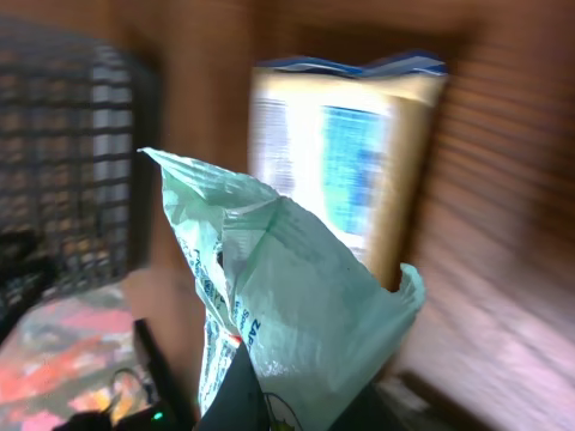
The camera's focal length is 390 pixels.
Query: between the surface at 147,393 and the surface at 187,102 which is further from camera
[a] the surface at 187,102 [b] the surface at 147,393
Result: b
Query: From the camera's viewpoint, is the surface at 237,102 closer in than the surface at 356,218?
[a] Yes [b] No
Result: b
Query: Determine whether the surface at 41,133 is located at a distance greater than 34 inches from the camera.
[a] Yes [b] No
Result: b
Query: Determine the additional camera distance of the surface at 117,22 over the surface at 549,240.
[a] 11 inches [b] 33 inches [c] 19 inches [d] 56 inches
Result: c
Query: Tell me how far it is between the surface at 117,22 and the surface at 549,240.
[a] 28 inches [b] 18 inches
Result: a
